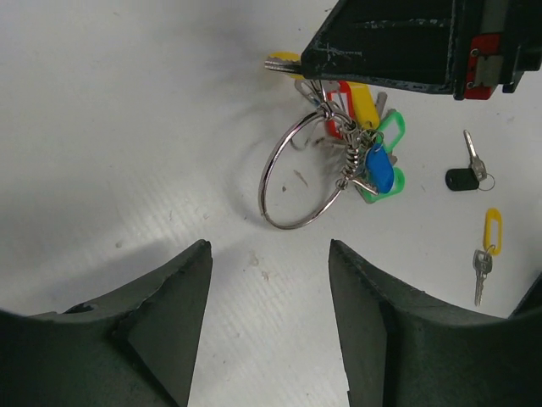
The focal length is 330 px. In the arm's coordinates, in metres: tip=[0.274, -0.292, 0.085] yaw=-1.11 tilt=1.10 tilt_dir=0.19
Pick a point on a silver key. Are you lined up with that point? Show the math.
Silver key: at (477, 164)
Spot straight below the gripper: (223, 250)
Gap right in the picture ~ 0.260 m
Gap up in the picture ~ 0.089 m
Picture right, in the arm's axes = (cos(yaw), sin(yaw)) = (cos(-1.11), sin(-1.11)) = (0.445, -0.896)
Picture up, in the arm's axes = (-sin(yaw), cos(yaw)) = (0.896, 0.445)
Move = gap right * picture right + gap up * picture up = 0.260 * (0.445, -0.896) + 0.089 * (0.896, 0.445) = (0.195, -0.193) m
New position = tip + move = (0.274, -0.292) + (0.195, -0.193) = (0.469, -0.485) m
Distance to move = sqrt(0.195**2 + (-0.193)**2) = 0.274 m
Lined up (within 0.02 m)? 0.274 >= 0.02, so no
